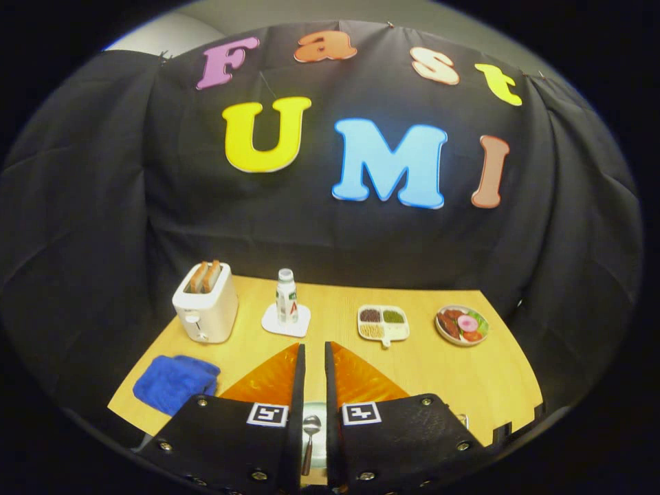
Question: What's the spatial distance between the bottle near 286,295 and the toaster near 207,302?
Answer: About 18.5 centimetres apart.

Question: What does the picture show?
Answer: A gripper faces a wooden table with kitchen items and food on it, in front of a black curtain with colorful letters.

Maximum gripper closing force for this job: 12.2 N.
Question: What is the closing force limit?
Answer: 12.2 N

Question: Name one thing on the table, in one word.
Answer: toaster

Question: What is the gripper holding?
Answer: nothing

